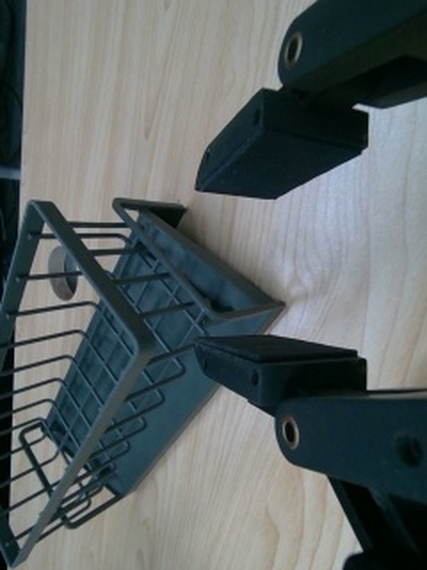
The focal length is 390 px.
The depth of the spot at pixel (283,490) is 0.229 m.
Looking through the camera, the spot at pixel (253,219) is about 0.221 m away.
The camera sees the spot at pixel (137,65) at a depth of 0.261 m.
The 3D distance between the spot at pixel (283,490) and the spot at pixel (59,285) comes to 0.261 m.
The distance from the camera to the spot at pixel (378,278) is 0.182 m.
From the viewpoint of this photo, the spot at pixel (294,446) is 0.067 m away.
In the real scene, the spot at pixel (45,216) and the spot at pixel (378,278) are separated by 0.154 m, point to point.
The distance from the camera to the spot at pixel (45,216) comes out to 0.169 m.
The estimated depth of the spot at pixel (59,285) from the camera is 0.363 m.
